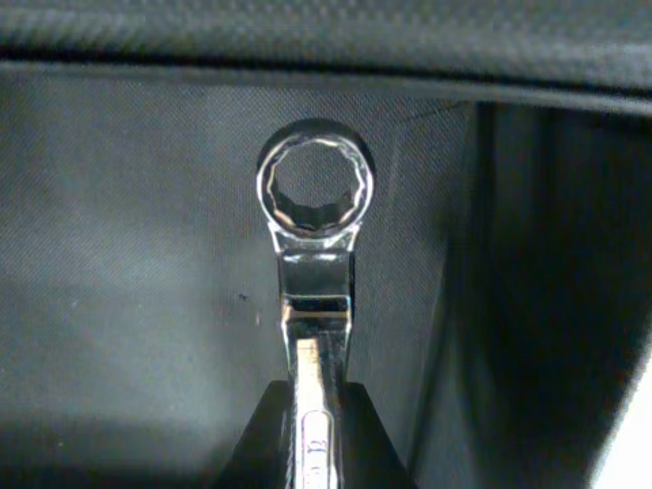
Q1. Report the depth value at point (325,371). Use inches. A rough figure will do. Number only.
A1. 3

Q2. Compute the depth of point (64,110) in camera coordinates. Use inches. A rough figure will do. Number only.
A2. 4

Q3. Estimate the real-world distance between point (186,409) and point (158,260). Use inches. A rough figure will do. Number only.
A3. 2

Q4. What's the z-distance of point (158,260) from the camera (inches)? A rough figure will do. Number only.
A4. 5

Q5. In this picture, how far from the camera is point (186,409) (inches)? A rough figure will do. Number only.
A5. 6

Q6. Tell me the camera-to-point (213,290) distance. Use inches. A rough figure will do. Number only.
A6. 5

